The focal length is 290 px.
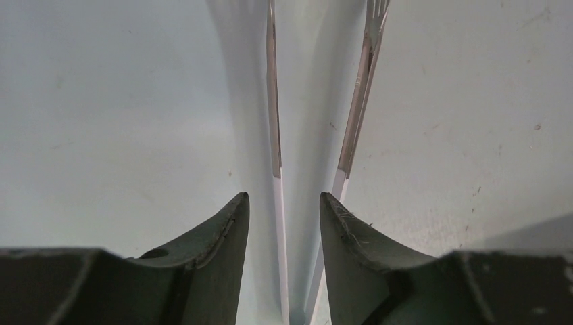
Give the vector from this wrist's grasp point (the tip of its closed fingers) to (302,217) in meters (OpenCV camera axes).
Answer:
(0.012, 0.021, 0.061)

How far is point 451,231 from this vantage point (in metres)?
0.221

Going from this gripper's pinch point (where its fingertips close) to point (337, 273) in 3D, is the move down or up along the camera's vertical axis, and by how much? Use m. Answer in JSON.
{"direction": "down", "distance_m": 0.017}

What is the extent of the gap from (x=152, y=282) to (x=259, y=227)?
0.167 metres

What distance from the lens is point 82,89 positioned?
177mm

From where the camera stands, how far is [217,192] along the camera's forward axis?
0.201 metres

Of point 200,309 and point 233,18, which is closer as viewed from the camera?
point 200,309

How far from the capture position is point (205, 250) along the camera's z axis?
76 mm

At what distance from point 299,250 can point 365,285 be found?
162 mm

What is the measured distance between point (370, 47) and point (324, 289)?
0.591 ft

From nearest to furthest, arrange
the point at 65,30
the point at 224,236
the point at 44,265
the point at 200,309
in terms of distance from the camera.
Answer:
the point at 44,265 < the point at 200,309 < the point at 224,236 < the point at 65,30

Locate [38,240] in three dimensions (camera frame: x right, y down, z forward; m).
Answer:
(-0.177, 0.054, 0.203)

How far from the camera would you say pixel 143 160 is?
192 millimetres

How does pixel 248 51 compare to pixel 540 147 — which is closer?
pixel 248 51

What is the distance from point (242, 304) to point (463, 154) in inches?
7.86

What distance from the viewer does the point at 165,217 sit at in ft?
0.668

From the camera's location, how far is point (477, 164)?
0.207 m

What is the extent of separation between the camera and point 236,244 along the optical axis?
10.4 cm

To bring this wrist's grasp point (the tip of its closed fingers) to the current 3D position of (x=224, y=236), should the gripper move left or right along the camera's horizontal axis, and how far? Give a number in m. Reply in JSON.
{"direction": "left", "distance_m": 0.017}

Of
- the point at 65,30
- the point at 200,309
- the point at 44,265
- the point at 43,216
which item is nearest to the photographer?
the point at 44,265

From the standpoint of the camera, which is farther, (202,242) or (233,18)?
(233,18)

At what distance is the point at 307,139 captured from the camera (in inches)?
7.65

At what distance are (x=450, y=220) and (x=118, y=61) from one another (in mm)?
252

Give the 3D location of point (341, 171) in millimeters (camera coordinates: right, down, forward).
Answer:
(37, 6, 202)

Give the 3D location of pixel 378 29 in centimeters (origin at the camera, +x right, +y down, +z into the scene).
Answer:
(5.5, -8.2, 17.8)

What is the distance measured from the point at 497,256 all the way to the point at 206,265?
55 millimetres

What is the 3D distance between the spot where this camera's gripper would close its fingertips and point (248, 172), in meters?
0.056
